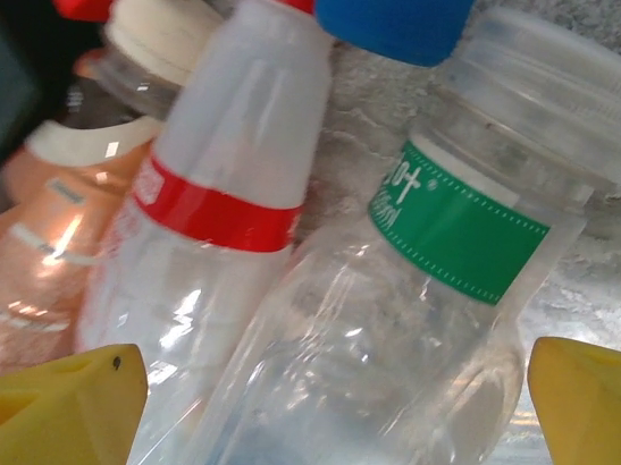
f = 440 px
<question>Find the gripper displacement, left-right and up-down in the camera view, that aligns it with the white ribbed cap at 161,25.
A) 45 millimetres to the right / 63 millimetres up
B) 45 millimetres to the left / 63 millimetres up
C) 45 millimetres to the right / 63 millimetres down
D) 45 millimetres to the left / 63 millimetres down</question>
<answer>B)</answer>
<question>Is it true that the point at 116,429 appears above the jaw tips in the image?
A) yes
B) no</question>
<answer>B)</answer>
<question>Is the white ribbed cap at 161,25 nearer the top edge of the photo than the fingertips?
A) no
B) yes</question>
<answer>B)</answer>
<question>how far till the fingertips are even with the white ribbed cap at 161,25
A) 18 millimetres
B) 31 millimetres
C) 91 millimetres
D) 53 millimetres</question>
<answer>D)</answer>
